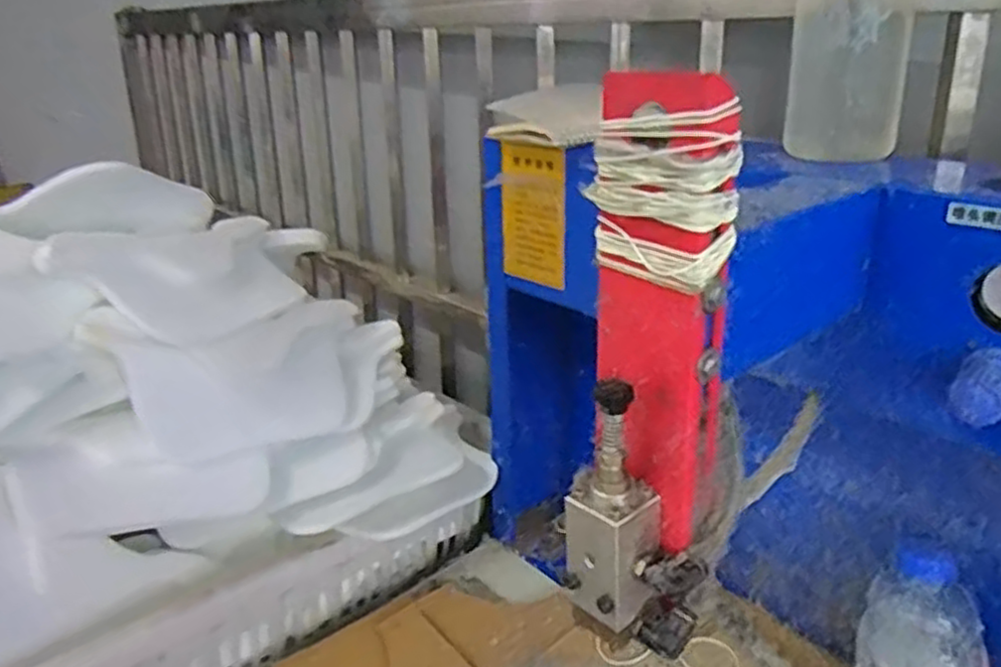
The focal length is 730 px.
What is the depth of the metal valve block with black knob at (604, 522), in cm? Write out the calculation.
Edges: (609, 377), (609, 633)
True size ≈ 12.7 cm
Size in the image = 633 - 377 = 256 px
Distance from the camera = focal length × true size / size in the image = 730 × 12.7 / 256 = 36.2 cm
